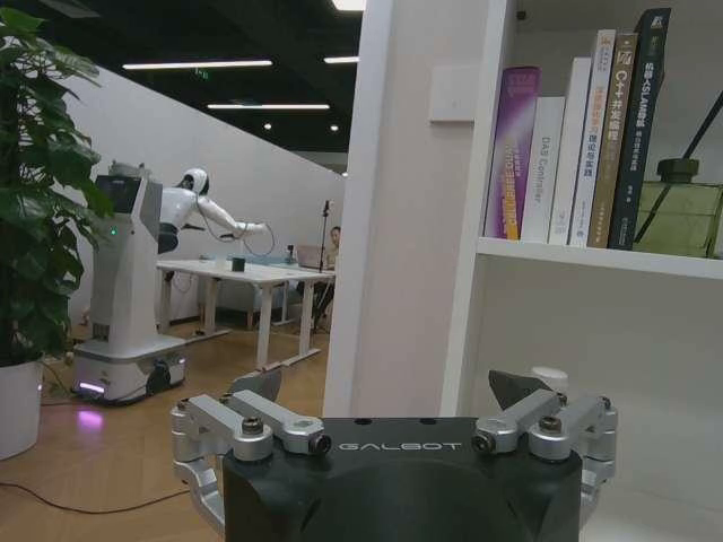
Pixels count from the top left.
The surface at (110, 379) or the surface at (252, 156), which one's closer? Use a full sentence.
When the surface at (252, 156) and the surface at (110, 379) are compared by distance to the camera, the closer is the surface at (110, 379).
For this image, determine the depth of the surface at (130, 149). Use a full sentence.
The surface at (130, 149) appears at a camera distance of 3.82 meters.
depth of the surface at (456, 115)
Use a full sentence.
The surface at (456, 115) has a depth from the camera of 0.73 meters.
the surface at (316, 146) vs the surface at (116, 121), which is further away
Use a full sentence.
Of the pair the surface at (316, 146) and the surface at (116, 121), the one farther out is the surface at (316, 146).
